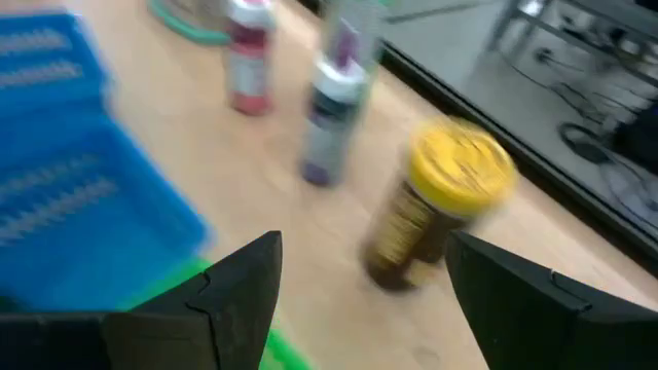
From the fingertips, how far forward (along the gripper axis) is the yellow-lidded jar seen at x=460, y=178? 0.04 m in the pointing direction.
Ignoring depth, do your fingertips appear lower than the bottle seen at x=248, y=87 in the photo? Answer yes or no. Yes.
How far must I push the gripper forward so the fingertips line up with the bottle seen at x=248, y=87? 0.20 m.
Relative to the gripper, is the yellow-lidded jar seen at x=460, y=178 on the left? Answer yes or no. No.
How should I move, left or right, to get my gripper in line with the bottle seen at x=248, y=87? left
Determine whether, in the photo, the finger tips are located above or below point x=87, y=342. In the photo, the finger tips are above point x=87, y=342.
